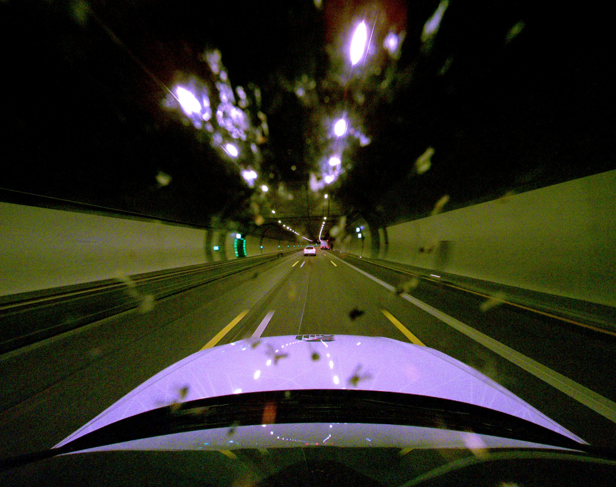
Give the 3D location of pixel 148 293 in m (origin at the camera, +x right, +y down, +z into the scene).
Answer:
(-4.40, 1.36, 6.66)

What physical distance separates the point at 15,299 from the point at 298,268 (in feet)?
39.1

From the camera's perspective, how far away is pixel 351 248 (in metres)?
40.8

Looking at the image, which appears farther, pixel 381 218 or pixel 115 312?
pixel 381 218

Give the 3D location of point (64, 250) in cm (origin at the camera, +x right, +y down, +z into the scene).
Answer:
(-984, 26, 982)

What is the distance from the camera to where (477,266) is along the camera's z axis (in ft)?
31.3

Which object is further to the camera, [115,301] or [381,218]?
[381,218]

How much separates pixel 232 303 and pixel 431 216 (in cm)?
1166

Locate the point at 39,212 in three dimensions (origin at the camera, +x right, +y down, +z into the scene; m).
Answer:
(-9.68, -1.11, 8.80)

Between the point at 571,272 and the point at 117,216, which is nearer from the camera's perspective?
the point at 571,272

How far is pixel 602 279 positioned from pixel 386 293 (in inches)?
191

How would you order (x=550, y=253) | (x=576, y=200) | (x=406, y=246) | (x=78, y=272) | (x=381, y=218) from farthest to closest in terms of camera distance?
1. (x=381, y=218)
2. (x=406, y=246)
3. (x=78, y=272)
4. (x=550, y=253)
5. (x=576, y=200)

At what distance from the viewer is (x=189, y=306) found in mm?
6127

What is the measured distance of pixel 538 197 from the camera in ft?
22.7

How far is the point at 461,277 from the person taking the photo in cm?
990

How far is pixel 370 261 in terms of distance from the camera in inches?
870

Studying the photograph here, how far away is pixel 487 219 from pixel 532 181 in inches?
93.3

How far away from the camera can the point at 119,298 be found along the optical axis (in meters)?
5.69

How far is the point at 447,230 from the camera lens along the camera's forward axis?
1196 cm

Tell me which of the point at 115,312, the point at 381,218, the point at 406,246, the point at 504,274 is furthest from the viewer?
the point at 381,218

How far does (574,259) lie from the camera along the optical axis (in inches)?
238

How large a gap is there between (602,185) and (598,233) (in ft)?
3.60

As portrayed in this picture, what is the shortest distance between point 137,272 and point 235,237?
15463mm
